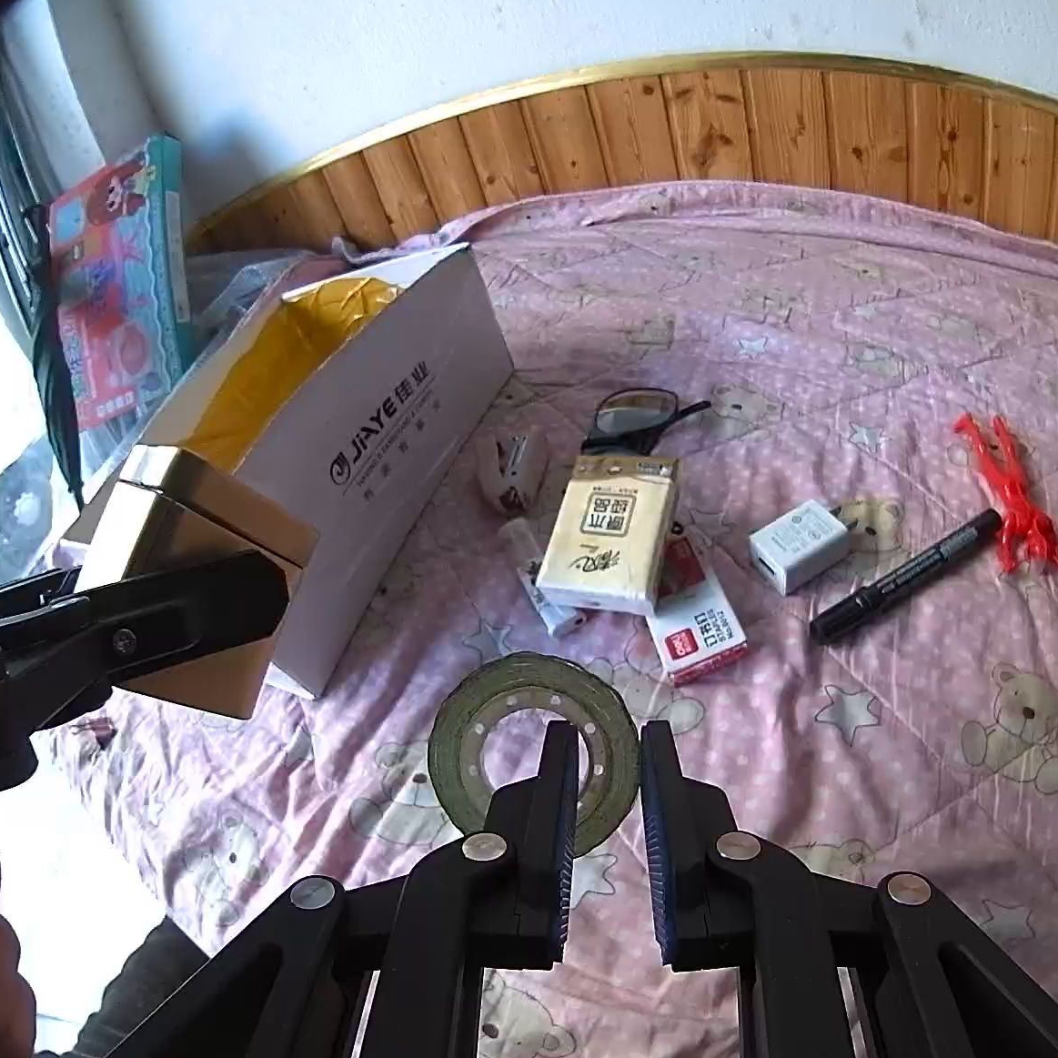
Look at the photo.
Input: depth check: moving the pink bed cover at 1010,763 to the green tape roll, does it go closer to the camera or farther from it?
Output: closer
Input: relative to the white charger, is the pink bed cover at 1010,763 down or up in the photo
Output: down
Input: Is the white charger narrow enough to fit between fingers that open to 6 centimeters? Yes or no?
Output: Yes
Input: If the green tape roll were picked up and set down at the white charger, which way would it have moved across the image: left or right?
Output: right
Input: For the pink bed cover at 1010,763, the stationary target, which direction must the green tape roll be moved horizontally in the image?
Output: right
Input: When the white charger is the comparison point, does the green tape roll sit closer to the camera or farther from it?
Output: closer
